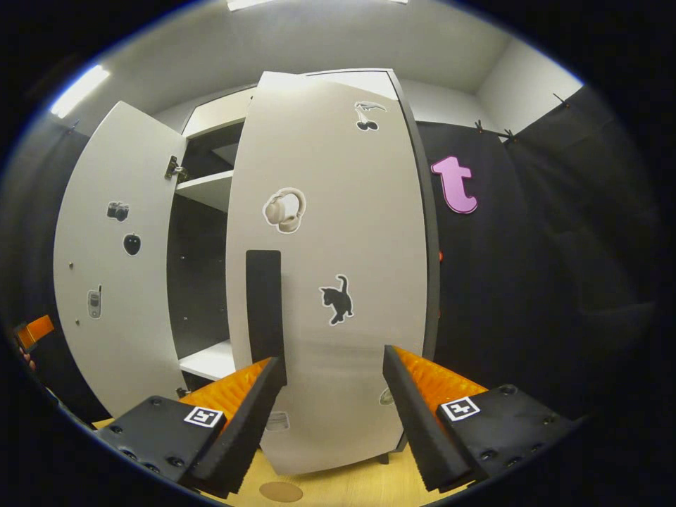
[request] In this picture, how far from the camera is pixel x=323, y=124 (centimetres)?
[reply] about 30.7 centimetres
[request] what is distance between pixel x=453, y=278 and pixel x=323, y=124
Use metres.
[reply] about 0.736 metres
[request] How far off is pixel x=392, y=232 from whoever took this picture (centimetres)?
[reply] about 31.3 centimetres
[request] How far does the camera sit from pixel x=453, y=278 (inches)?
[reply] about 30.4 inches
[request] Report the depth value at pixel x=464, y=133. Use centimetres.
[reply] about 80.7 centimetres
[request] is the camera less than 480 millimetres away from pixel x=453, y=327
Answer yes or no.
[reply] no
